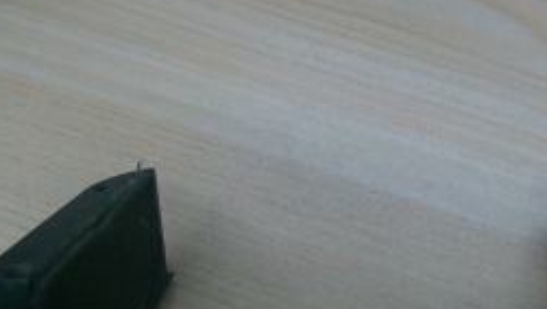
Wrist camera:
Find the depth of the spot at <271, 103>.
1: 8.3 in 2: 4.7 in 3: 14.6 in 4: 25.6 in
2

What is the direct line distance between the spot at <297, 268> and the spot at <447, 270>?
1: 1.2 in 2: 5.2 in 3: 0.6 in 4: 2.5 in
1

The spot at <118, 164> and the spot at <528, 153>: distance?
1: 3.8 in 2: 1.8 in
1

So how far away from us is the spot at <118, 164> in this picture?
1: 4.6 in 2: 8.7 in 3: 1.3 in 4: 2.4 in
1

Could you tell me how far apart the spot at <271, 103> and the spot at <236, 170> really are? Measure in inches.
0.8 in

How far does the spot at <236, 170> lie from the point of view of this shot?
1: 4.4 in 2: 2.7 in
1

